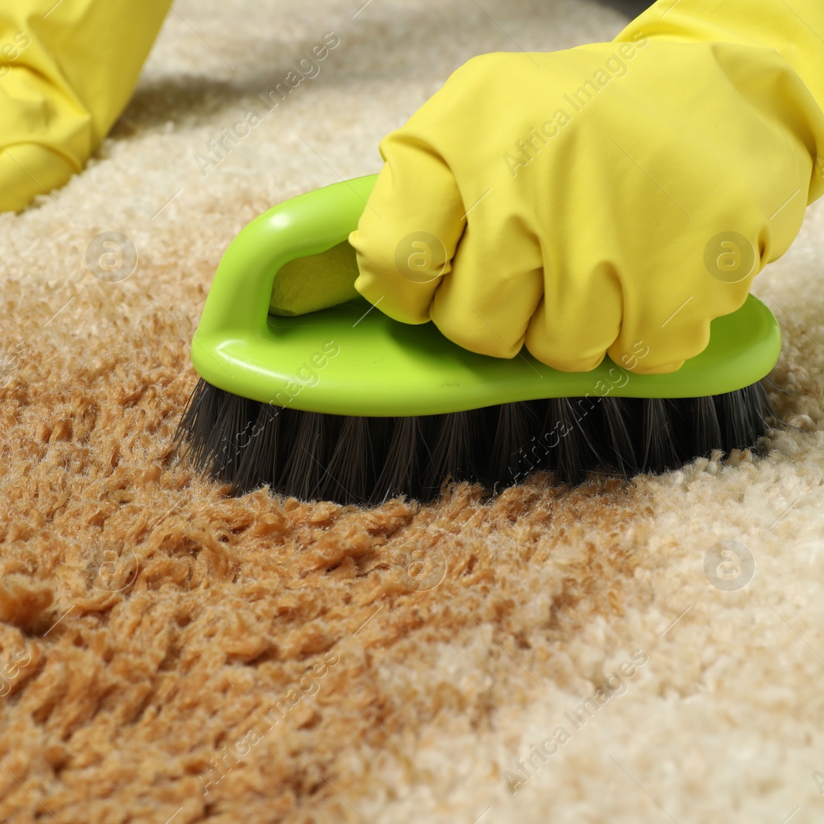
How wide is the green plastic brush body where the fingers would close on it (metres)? Best guess: 0.061 metres.
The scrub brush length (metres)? around 0.152 metres
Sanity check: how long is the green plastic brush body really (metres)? It's 0.143 metres long.
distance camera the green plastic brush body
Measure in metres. The depth is 0.330 metres.
